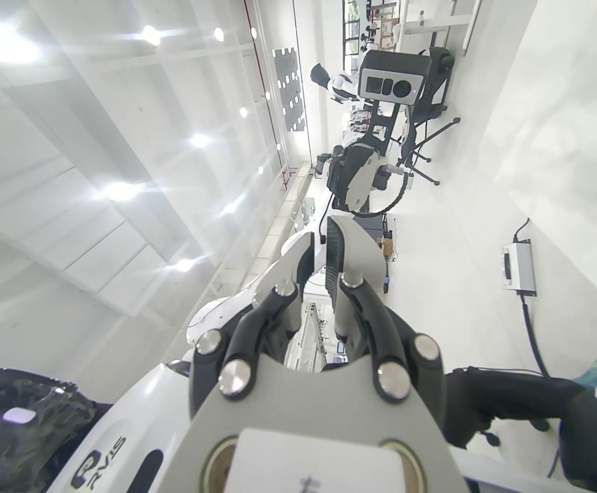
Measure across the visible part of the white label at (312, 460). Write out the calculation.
Actual size ≈ 3.6 cm
Edges: (232, 460), (400, 460)
Size in the image = 400 - 232 = 168 px
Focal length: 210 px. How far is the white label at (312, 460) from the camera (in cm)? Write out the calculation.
Depth = focal length × actual size / size in the image = 210 × 3.6 / 168 = 4.5 cm
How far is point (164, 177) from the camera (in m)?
3.570
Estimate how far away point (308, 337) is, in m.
5.283
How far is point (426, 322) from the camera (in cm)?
234.9
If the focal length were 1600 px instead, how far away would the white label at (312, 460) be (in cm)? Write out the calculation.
Depth = focal length × actual size / size in the image = 1600 × 3.6 / 168 = 34.3 cm
